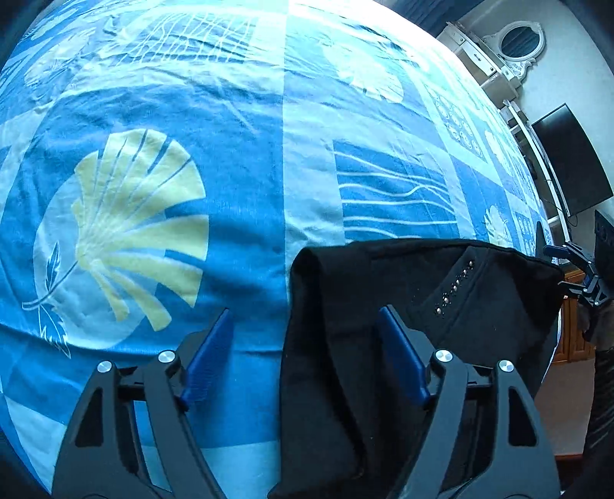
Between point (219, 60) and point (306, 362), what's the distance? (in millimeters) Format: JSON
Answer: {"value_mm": 246}
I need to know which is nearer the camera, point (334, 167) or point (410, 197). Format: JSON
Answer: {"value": "point (334, 167)"}
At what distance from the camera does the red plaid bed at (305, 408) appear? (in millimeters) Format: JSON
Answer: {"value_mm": null}
